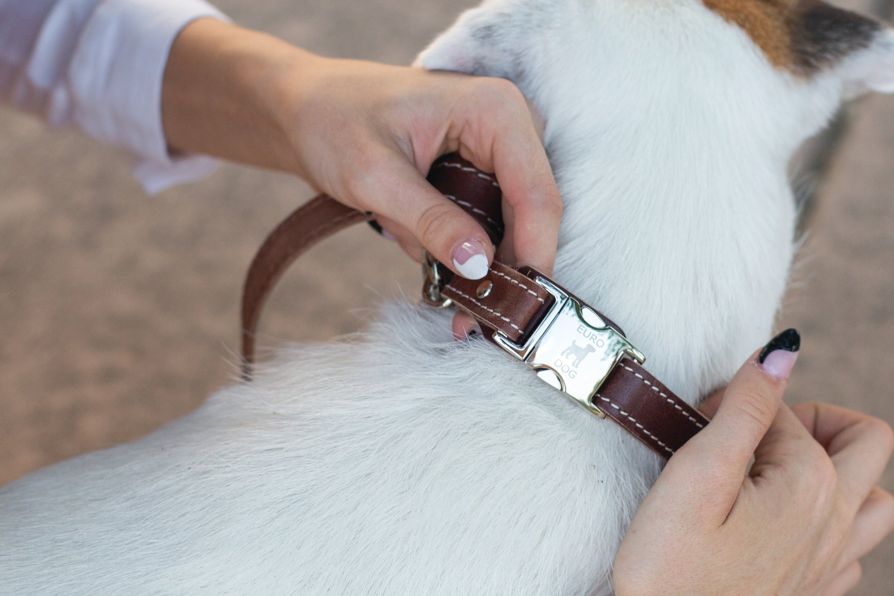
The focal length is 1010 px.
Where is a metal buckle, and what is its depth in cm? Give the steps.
Position in the image: (572, 348)
Opposite edges: (496, 332), (611, 371)
Apparent size = √((611 - 496)² + (371 - 332)²) = 121 px
Actual size ≈ 4.6 cm
Distance from the camera = focal length · actual size / apparent size = 1010 · 4.6 / 121 = 38.4 cm
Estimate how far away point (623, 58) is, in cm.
41.9
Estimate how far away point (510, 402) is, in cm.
39.3
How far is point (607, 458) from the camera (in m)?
0.395
